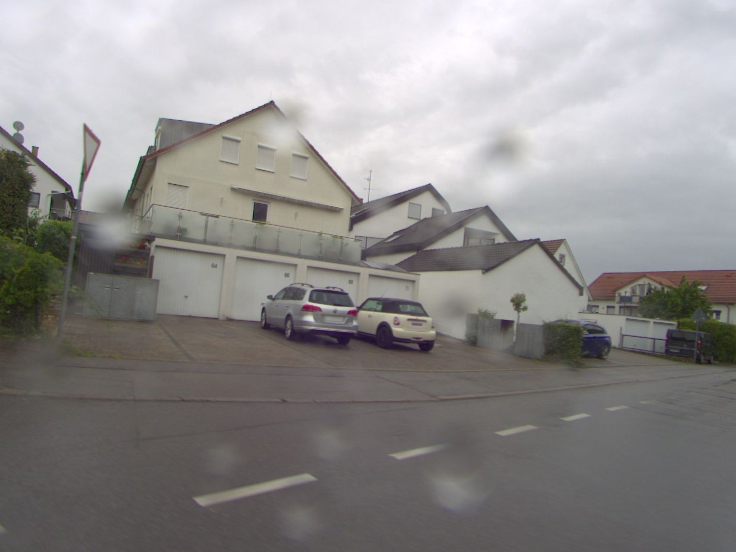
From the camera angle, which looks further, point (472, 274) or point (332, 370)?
point (472, 274)

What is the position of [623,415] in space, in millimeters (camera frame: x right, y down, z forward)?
(4377, 2309, 8472)

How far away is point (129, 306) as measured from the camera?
11.9m

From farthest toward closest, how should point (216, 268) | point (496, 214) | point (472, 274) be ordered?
point (496, 214) → point (472, 274) → point (216, 268)

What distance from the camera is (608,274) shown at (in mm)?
71862

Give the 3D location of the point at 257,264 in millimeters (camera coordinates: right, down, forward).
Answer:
(-4123, -413, 17545)

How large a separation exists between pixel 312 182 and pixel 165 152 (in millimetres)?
7239

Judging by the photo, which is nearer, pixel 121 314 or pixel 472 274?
pixel 121 314

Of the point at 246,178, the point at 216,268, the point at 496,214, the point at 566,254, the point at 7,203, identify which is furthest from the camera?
the point at 566,254

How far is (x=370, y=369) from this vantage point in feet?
30.7

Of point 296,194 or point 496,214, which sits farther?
point 496,214

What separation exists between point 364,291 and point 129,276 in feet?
31.1

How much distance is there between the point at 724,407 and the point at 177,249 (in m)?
15.9

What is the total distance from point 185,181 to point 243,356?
1501 cm

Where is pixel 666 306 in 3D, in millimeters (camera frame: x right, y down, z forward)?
(25726, 2547, 43147)

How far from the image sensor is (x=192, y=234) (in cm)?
1671

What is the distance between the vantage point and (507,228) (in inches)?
1312

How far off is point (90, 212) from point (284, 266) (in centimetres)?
6308

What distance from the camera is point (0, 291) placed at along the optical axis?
6409 mm

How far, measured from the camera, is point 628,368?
1842 cm

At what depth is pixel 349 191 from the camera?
83.2 feet

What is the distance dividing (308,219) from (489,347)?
11.2m

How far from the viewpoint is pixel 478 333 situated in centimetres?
1935
